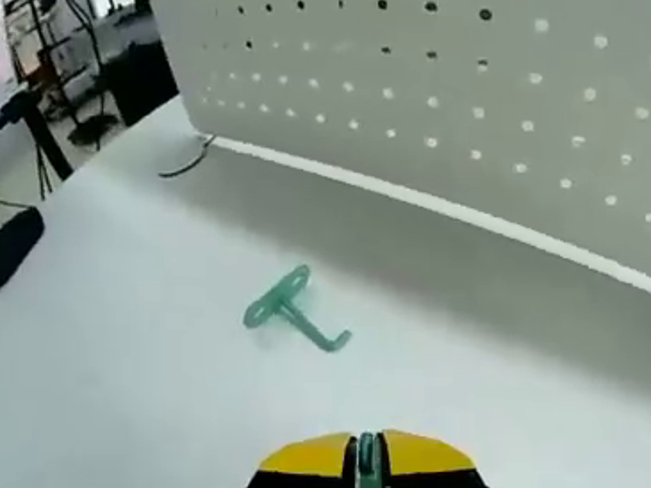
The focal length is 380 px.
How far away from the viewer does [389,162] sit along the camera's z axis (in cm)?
23.1

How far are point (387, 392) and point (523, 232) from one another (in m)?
0.127

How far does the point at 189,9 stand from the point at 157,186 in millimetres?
154

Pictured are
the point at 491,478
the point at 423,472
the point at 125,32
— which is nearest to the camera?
the point at 423,472

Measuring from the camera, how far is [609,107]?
0.401ft

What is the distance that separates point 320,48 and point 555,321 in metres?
0.198

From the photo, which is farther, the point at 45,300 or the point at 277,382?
the point at 45,300

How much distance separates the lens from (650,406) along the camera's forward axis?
0.390ft

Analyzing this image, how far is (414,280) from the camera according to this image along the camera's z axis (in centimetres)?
19.9

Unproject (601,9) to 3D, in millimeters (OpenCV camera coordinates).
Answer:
(104, -95, 96)

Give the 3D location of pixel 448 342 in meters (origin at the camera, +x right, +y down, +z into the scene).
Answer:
(0.059, 0.048, 0.170)

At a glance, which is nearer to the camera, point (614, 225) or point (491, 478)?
point (491, 478)

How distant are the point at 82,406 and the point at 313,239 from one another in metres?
0.179

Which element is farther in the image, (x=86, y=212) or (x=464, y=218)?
(x=86, y=212)

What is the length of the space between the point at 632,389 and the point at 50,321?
37.0 cm

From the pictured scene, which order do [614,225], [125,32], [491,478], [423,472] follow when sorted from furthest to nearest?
[125,32] → [614,225] → [491,478] → [423,472]

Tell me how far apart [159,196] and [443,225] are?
0.752 feet

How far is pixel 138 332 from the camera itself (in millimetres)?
207

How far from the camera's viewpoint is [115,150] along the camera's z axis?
391mm

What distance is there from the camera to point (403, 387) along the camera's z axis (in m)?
0.160

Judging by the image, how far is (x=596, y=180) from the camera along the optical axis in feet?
0.489

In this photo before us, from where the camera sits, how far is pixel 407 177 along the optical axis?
230mm

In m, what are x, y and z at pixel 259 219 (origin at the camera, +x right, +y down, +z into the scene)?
(-0.045, -0.016, 0.254)
